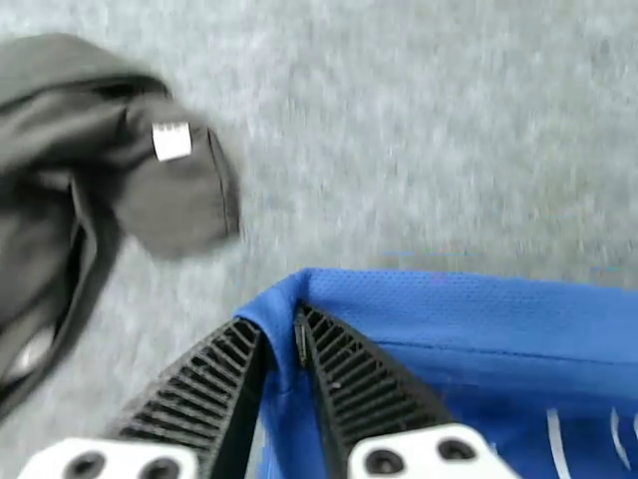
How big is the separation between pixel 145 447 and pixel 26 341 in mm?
148

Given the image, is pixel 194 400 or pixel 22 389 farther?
pixel 22 389

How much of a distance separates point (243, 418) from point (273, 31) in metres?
0.185

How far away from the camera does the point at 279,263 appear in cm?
19.4

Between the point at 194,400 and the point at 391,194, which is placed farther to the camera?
the point at 391,194

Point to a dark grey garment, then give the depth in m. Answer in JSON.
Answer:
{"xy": [90, 190], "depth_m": 0.204}

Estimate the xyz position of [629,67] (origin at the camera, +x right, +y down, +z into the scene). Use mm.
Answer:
(144, -74, 202)

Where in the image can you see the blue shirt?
(448,330)

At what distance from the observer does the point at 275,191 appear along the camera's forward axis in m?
0.202

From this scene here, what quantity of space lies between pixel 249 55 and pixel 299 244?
3.79 inches

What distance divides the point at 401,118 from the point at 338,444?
0.520 ft

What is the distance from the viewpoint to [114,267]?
20.0 centimetres

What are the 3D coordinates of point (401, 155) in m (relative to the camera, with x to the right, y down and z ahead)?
(0.042, -0.035, 0.201)

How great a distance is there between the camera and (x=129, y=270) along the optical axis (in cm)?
19.9

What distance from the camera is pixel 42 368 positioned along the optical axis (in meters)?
0.191

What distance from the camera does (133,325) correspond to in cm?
19.4

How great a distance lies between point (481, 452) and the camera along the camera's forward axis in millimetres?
72

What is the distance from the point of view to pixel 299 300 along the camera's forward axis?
13.9 cm
